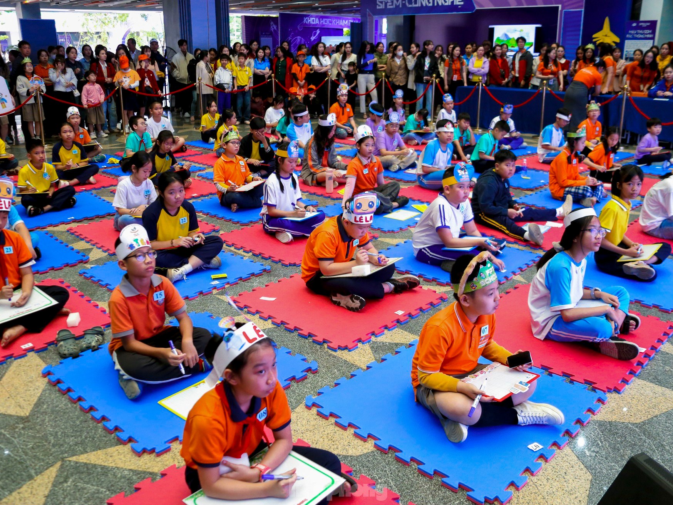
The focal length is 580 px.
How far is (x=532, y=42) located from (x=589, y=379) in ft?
58.4

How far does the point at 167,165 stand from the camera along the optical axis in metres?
9.66

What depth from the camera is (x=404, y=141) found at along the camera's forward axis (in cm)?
1403

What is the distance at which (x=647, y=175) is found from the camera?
1109 cm

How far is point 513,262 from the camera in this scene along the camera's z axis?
700 cm

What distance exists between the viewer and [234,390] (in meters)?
2.78

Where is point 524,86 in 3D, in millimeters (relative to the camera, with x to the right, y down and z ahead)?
(5281, -4649, 16417)

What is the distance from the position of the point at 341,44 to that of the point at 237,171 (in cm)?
1172

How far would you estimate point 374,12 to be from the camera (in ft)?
71.9

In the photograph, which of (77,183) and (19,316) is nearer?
(19,316)

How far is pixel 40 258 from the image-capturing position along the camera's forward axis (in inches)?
276

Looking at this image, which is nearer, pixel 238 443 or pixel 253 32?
pixel 238 443

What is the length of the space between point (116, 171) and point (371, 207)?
758 centimetres

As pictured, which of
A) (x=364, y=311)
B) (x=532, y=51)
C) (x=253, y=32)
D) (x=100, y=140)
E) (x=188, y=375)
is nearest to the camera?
(x=188, y=375)

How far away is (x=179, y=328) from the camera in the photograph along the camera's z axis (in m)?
4.52

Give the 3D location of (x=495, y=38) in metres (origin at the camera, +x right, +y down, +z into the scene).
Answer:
(5.64, -7.60, 20.76)

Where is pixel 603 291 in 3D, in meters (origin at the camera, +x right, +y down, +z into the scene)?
(2.45, 0.36, 5.36)

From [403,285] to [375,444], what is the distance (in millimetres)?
2529

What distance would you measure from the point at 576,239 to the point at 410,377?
1.73 meters

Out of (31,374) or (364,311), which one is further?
(364,311)

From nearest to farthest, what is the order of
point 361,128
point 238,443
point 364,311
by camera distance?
point 238,443
point 364,311
point 361,128

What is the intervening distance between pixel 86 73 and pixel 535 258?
40.8 ft

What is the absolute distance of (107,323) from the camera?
542 cm
